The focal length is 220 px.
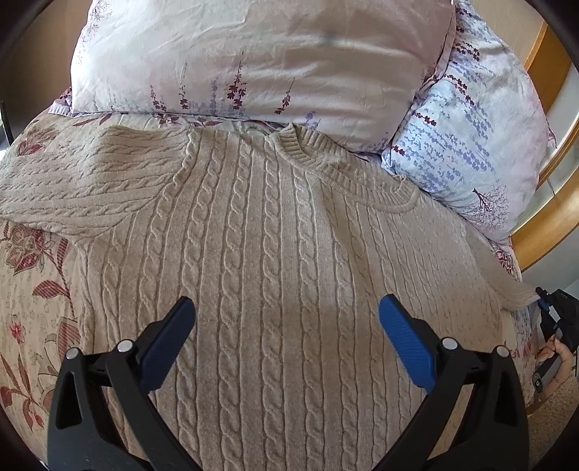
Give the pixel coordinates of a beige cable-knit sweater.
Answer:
[275,246]

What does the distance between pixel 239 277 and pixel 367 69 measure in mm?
262

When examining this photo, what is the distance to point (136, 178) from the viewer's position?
0.16 metres

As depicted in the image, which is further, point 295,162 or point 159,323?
point 295,162

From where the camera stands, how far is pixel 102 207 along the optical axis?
0.13 meters

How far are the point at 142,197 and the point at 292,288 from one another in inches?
5.44

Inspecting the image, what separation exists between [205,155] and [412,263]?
0.24 m

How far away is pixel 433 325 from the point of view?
0.562 ft

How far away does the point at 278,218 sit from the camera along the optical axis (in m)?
0.18

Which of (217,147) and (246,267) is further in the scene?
(217,147)

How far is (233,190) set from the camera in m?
0.19

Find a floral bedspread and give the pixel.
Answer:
(33,308)

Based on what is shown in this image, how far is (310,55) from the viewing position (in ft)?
0.57

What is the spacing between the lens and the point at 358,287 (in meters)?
0.17

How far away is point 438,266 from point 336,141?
0.20 meters

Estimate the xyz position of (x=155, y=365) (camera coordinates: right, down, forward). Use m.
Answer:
(-0.050, 0.048, 0.063)

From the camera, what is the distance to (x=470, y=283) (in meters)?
0.22

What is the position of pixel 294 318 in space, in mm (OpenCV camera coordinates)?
(4, 55, 143)

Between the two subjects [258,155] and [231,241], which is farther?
[258,155]
